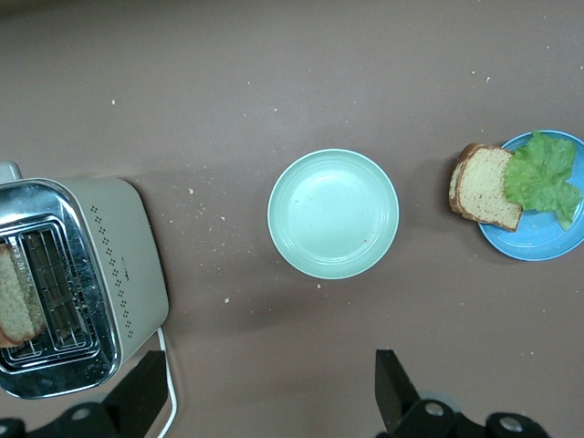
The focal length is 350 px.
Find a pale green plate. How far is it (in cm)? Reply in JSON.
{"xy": [333, 214], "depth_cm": 55.1}
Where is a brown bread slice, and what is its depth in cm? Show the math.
Location: (484, 187)
Opposite edges: (479, 221), (499, 147)
Size in the image = sqrt((499 - 479)^2 + (221 - 147)^2) = 77 px
Actual size: about 10.8 cm
Distance from the camera = focal length * actual size / size in the image = 350 * 10.8 / 77 = 49.1 cm
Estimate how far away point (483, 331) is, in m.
0.58
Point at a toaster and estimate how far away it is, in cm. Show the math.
Location: (110, 265)
Opposite edges: (84, 179), (84, 390)
Size in the image = 390 - 179 = 211 px
Actual size: about 24.7 cm
Distance from the camera = focal length * actual size / size in the image = 350 * 24.7 / 211 = 41.0 cm
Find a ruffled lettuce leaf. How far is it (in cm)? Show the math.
Location: (543, 174)
Opposite edges: (533, 210), (560, 138)
Size in the image = sqrt((560 - 533)^2 + (210 - 138)^2) = 77 px
Actual size: about 10.8 cm
Distance from the camera = focal length * actual size / size in the image = 350 * 10.8 / 77 = 49.1 cm
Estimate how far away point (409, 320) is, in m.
0.58
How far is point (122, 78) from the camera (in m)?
0.53
